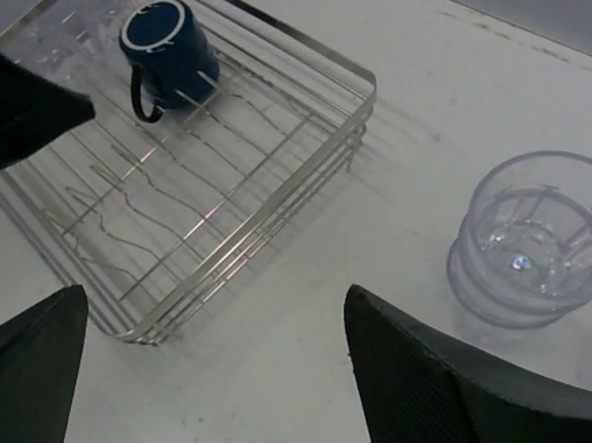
- Which side edge of the frame is the dish rack located at (146, 214) farthest from: left or right?
= right
- If the robot was trying to centre the dark blue mug located at (165, 44), did its aim overshoot to the left?
= no
